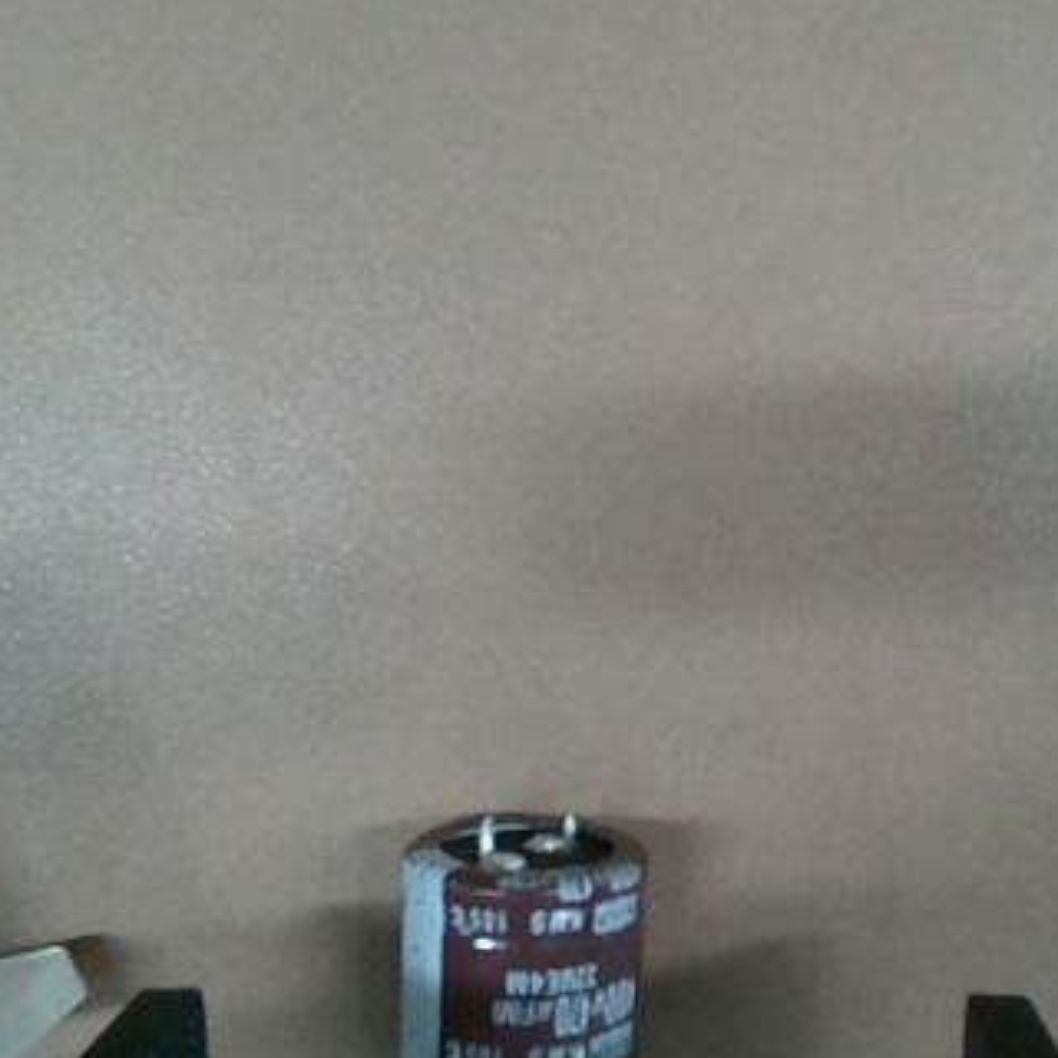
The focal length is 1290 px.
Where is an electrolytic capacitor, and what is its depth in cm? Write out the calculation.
Location: (524, 1039)
Opposite edges: (402, 1036), (637, 1039)
Apparent size = √((637 − 402)² + (1039 − 1036)²) = 235 px
Physical size ≈ 2.8 cm
Depth = focal length × physical size / apparent size = 1290 × 2.8 / 235 = 15.4 cm
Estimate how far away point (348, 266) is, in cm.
16.8
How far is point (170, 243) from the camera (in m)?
0.17
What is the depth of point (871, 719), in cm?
17.3
